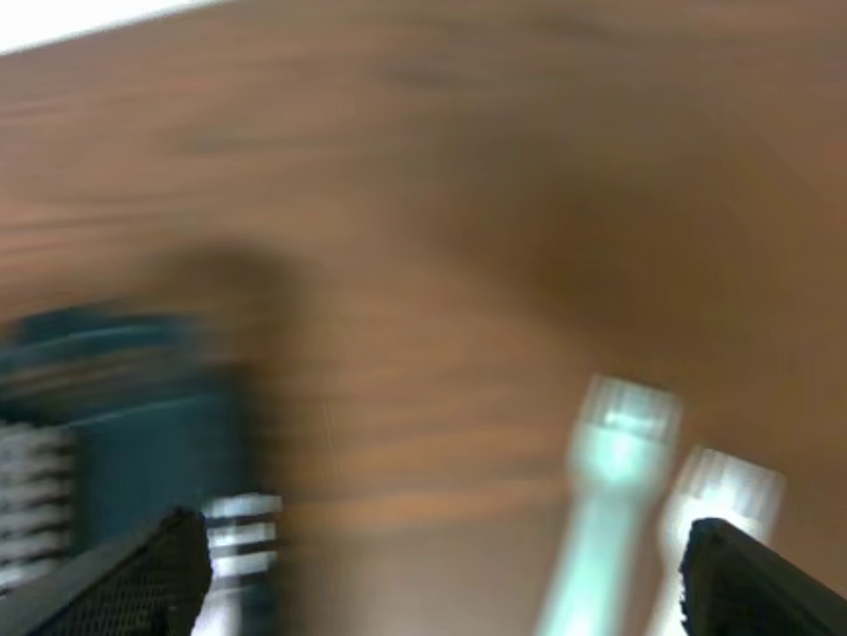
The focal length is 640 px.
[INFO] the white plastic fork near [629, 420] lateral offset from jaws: 8.9 cm right.
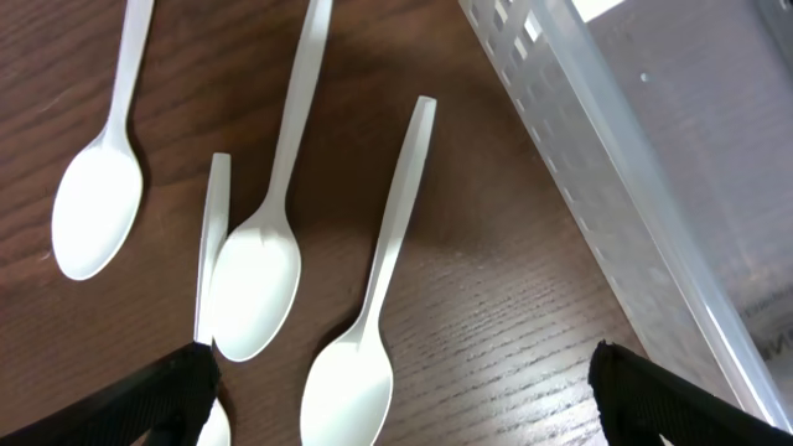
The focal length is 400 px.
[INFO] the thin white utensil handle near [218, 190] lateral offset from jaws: 8.0 cm left.
